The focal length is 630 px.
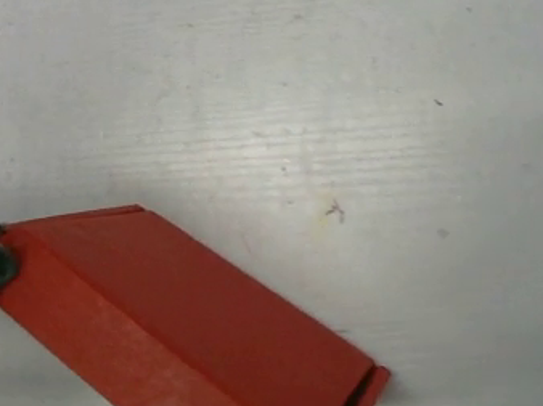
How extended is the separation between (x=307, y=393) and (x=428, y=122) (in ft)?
0.37

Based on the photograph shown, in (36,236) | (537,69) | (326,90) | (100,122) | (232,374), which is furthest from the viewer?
(100,122)

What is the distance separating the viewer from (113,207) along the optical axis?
264 millimetres

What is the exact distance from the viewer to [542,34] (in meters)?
0.23

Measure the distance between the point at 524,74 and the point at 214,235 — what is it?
0.452 feet

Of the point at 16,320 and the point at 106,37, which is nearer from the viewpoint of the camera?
the point at 16,320

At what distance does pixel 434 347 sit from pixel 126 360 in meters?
0.12

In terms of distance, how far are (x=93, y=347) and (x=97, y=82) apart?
0.14 metres

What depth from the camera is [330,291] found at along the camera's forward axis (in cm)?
24.9

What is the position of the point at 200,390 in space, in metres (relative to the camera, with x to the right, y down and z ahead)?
(-0.019, 0.051, 0.174)

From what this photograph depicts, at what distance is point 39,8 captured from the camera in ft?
0.96

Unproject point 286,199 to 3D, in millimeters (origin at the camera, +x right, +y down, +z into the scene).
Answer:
(6, -1, 256)

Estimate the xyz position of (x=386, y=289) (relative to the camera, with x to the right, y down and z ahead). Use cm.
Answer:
(4.5, 3.4, 24.3)

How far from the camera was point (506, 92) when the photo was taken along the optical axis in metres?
0.23

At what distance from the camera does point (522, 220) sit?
0.23 metres

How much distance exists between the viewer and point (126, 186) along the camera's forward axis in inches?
10.86

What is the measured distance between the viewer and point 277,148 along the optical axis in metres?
0.26

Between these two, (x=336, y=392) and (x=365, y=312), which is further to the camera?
(x=365, y=312)

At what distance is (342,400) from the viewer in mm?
200

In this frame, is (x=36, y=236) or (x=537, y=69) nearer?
(x=36, y=236)

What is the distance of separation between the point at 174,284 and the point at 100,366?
0.133 ft

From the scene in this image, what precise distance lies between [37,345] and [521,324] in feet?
0.67

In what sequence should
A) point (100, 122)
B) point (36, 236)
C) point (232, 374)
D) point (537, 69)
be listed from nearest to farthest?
point (232, 374), point (36, 236), point (537, 69), point (100, 122)
